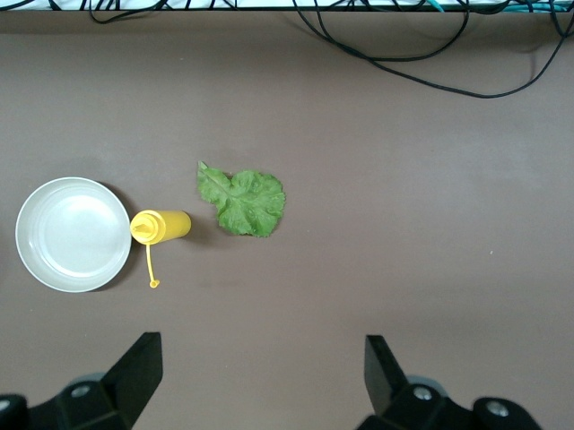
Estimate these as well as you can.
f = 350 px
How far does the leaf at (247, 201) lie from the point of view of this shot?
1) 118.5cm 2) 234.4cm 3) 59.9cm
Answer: 3
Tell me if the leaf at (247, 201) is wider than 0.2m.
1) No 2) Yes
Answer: 1
